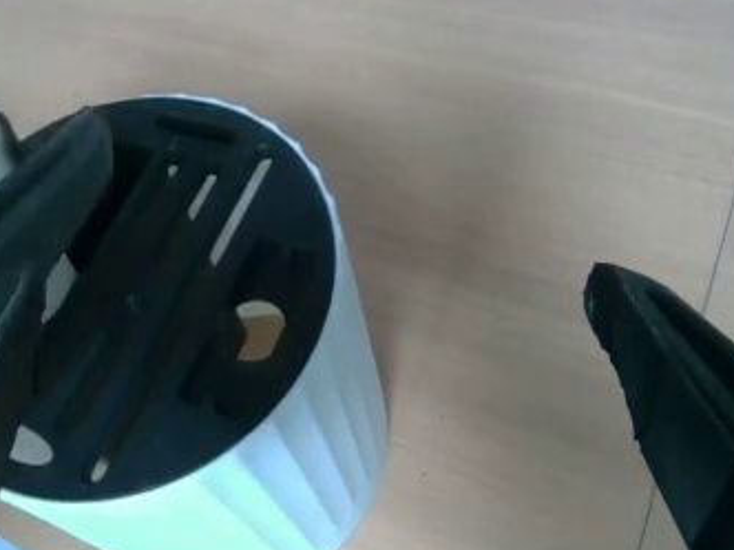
From the lens, the holder located at (270, 480) is about 23.5 cm away.
The spot at pixel (74, 36) is more remote from the camera than the spot at pixel (392, 378) by 18.5 cm.
Between the spot at pixel (624, 464) and the spot at pixel (392, 191), the nearer to the camera turns out to be the spot at pixel (624, 464).
From the viewpoint of this photo, the spot at pixel (622, 184) is 47.1 cm away.
For the spot at pixel (279, 540) versus the spot at pixel (438, 261), the deeper object is the spot at pixel (438, 261).
